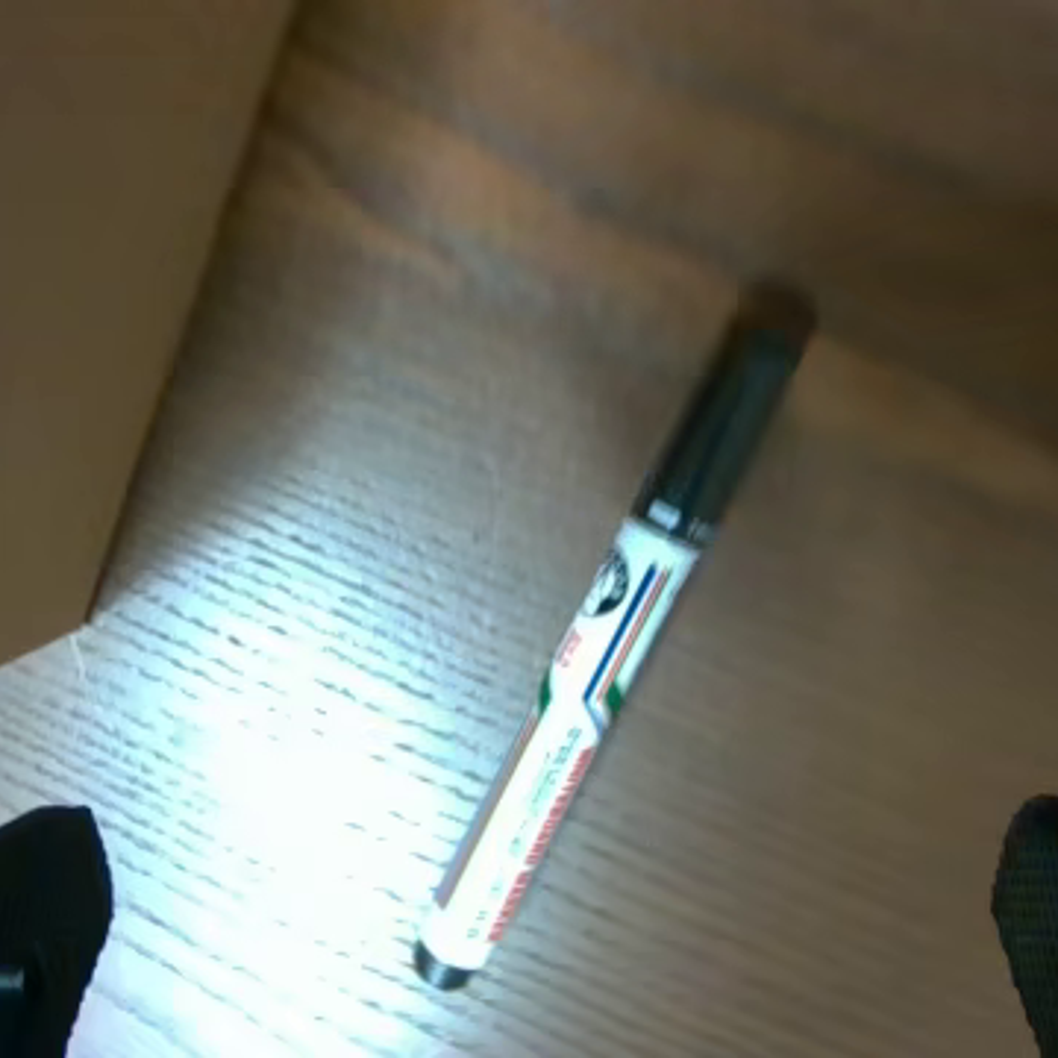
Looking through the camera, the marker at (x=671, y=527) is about 16.5 centimeters away.
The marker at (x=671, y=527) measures 1.4 centimeters across.
